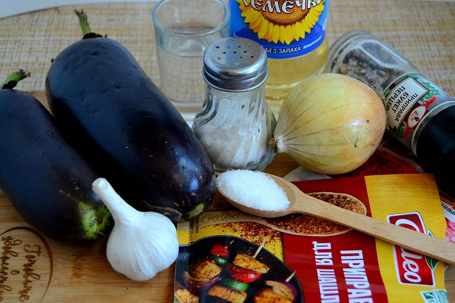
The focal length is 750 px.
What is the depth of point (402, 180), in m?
0.527
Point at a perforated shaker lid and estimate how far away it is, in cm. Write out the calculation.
Location: (235, 64)
Opposite edges: (204, 63), (266, 65)
Apparent size = √((266 − 204)² + (65 − 63)²) = 62 px
Actual size ≈ 4.0 cm
Depth = focal length × actual size ÷ apparent size = 750 × 4.0 ÷ 62 = 48.4 cm
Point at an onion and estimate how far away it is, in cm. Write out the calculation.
Location: (330, 123)
Opposite edges: (270, 141), (384, 111)
Apparent size = √((384 − 270)² + (141 − 111)²) = 118 px
Actual size ≈ 8.0 cm
Depth = focal length × actual size ÷ apparent size = 750 × 8.0 ÷ 118 = 50.8 cm
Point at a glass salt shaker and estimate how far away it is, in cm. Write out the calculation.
Location: (235, 106)
Opposite edges: (231, 37), (237, 168)
Apparent size = √((237 − 231)² + (168 − 37)²) = 131 px
Actual size ≈ 9.0 cm
Depth = focal length × actual size ÷ apparent size = 750 × 9.0 ÷ 131 = 51.5 cm
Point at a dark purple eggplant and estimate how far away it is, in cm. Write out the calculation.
Location: (128, 129)
Opposite edges: (64, 50), (199, 213)
Apparent size = √((199 − 64)² + (213 − 50)²) = 212 px
Actual size ≈ 13.6 cm
Depth = focal length × actual size ÷ apparent size = 750 × 13.6 ÷ 212 = 48.1 cm
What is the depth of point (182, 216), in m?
0.489
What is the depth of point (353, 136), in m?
0.507
